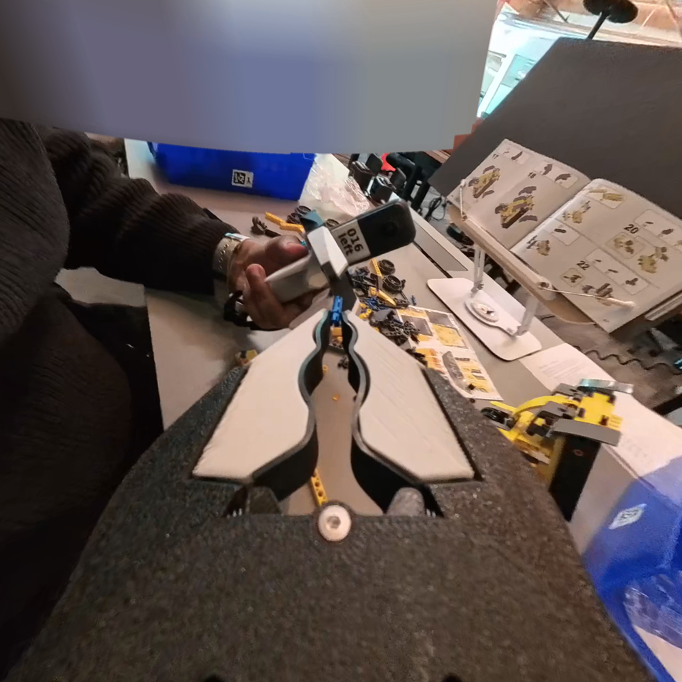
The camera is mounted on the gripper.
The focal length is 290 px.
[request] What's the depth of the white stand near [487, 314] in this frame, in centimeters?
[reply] Around 57.1 centimeters.
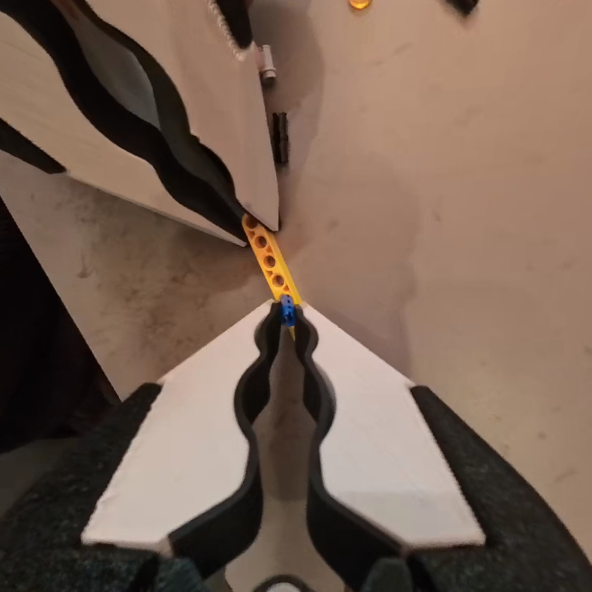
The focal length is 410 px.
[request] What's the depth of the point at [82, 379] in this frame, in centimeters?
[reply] Around 30.4 centimeters.
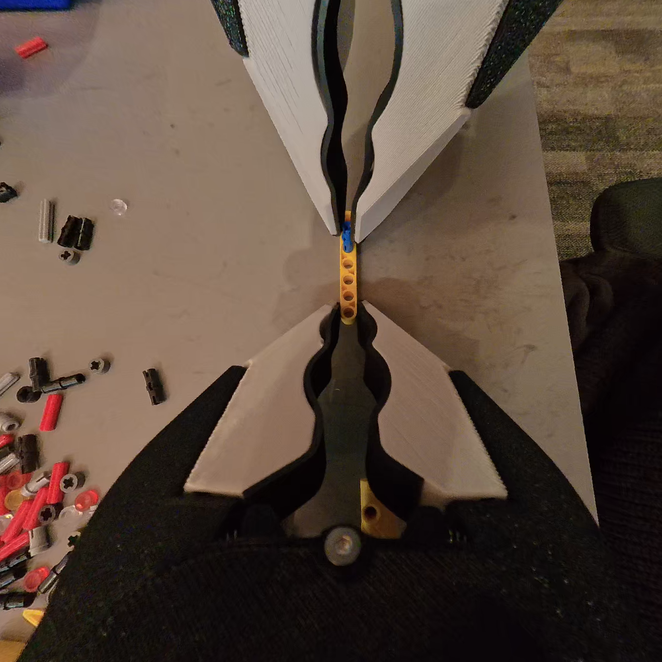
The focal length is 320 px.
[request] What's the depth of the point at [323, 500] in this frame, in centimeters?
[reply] Around 13.3 centimeters.
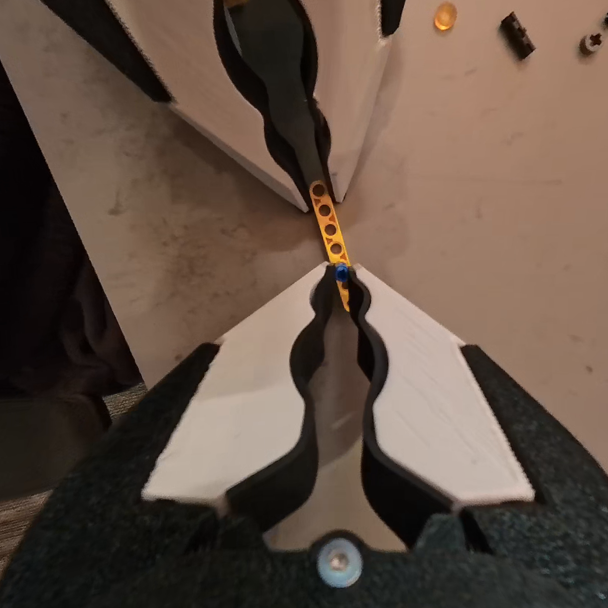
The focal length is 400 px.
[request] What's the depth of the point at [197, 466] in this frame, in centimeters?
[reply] Around 7.0 centimeters.
